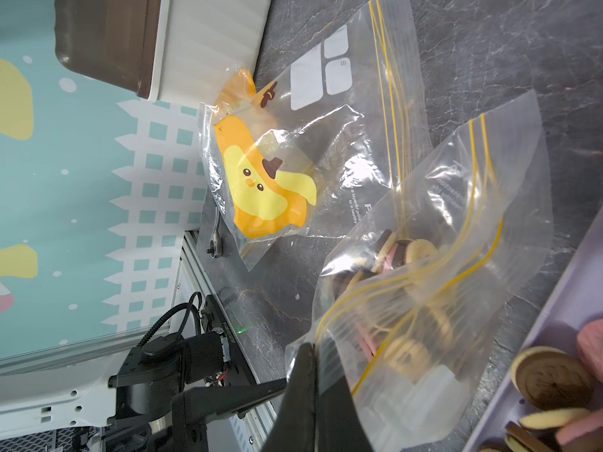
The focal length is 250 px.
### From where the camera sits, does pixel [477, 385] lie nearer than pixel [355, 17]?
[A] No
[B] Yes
B

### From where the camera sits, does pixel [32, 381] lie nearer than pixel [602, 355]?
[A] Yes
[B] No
B

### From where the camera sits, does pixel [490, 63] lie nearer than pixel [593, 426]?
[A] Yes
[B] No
B

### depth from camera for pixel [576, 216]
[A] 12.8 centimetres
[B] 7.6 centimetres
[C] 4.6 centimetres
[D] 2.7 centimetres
A

